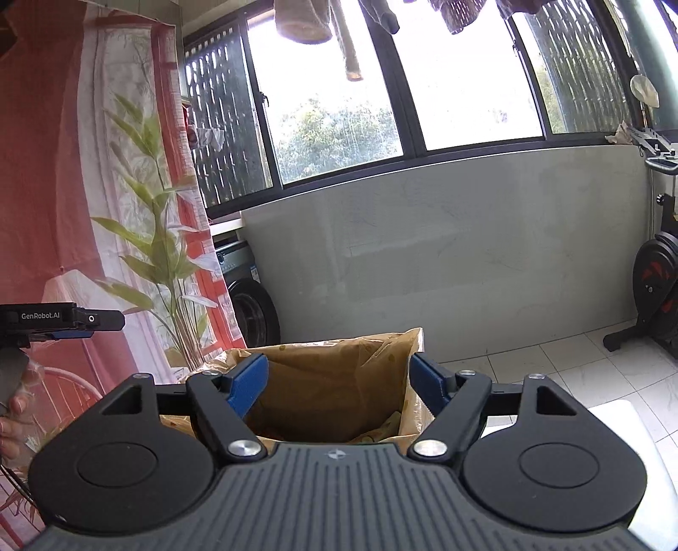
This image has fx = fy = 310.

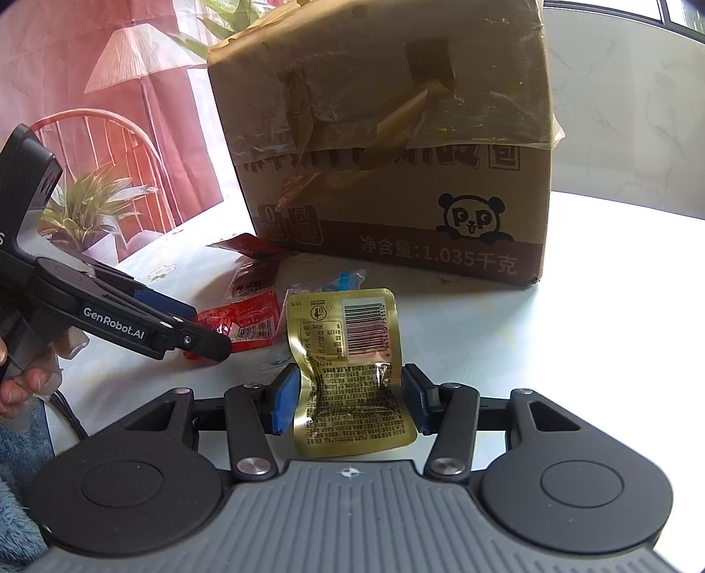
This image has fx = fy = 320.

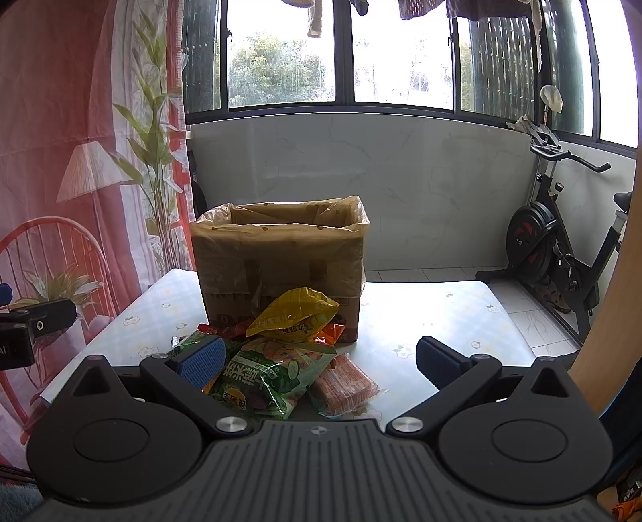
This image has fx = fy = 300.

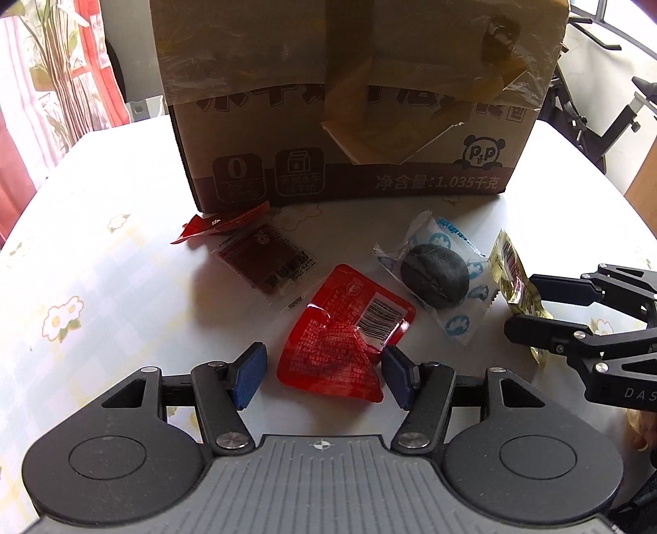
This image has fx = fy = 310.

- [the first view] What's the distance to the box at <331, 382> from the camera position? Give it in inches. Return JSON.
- {"estimate_in": 16.8}
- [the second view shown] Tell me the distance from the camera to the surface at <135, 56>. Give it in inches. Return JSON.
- {"estimate_in": 15.4}
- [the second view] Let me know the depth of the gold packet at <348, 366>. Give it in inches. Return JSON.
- {"estimate_in": 5.6}
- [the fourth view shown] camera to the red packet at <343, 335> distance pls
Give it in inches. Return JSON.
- {"estimate_in": 6.3}
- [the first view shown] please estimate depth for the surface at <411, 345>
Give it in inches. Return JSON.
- {"estimate_in": 14.5}
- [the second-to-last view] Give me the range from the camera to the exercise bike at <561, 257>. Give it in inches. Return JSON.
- {"estimate_in": 40.7}
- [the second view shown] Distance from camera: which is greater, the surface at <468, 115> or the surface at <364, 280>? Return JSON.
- {"estimate": "surface at <364, 280>"}
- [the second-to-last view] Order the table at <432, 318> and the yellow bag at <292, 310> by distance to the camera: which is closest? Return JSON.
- {"estimate": "yellow bag"}
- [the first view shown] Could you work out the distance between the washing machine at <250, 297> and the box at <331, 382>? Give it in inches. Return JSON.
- {"estimate_in": 41.5}
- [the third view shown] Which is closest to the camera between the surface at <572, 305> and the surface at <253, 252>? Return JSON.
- {"estimate": "surface at <253, 252>"}
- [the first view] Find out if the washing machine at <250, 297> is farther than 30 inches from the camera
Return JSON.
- {"estimate": true}
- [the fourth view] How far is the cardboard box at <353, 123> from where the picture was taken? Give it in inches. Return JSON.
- {"estimate_in": 6.5}
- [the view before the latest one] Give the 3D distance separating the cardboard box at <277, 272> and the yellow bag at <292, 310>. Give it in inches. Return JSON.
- {"estimate_in": 4.3}
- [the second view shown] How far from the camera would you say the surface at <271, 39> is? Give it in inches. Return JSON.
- {"estimate_in": 7.6}
